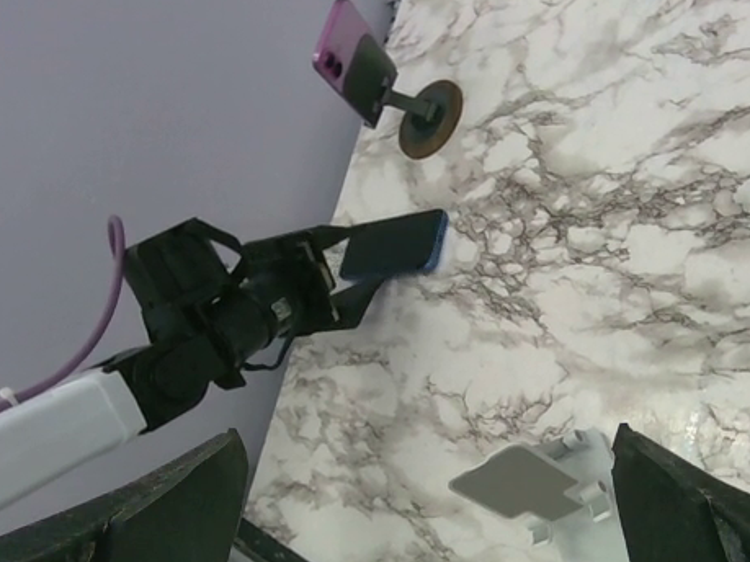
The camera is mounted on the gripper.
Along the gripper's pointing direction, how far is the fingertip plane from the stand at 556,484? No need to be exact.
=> Approx. 0.13 m
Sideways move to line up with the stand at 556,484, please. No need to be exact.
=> Right by 0.07 m
